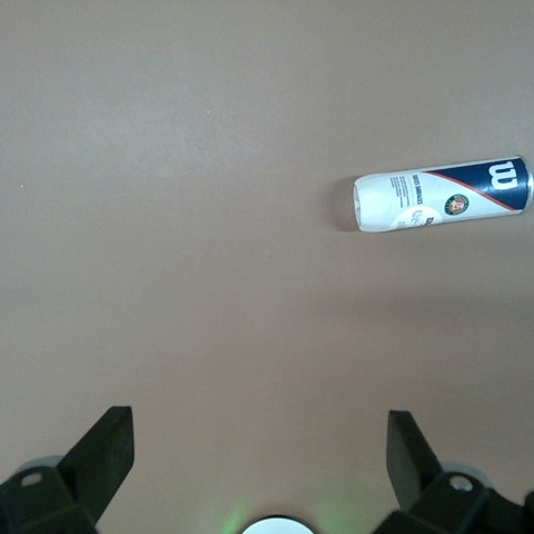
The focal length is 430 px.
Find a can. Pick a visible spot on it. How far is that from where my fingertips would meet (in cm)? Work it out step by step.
Where the fingertips would meet: pixel (261, 434), depth ~ 16.4 cm
Can: pixel (443, 197), depth ~ 52.9 cm
Forward = object depth - fingertip depth = 52.9 - 16.4 = 36.5 cm
Right of the fingertips ~ 20.1 cm
Down from the fingertips ~ -15.4 cm
Total distance = sqrt(forward**2 + right**2 + down**2) = sqrt(36.5**2 + 20.1**2 + (-15.4)**2) = 44.4 cm
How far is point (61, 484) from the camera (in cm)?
10.3
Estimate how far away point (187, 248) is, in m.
0.621
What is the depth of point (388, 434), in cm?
14.9
